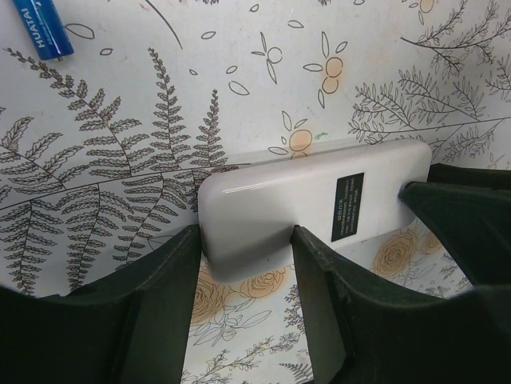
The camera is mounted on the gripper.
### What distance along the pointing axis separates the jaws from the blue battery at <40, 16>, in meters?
0.015 m.

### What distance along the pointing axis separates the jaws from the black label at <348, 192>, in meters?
0.019 m.

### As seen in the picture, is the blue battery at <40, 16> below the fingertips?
No.

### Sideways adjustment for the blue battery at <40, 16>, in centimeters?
Left by 5.9 cm.

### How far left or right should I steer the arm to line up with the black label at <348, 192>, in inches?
Right by 2.0 in.

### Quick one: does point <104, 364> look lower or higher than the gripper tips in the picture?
Lower.

